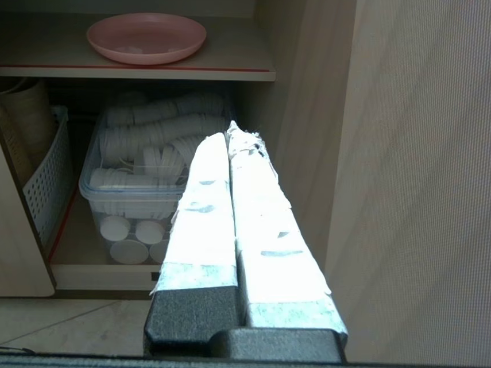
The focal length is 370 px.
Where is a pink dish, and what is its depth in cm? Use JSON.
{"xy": [135, 38], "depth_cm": 66.0}
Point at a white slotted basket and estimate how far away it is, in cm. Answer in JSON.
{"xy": [49, 186], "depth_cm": 78.7}
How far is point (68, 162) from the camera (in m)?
0.91
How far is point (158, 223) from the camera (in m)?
0.71
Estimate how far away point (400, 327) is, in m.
0.28
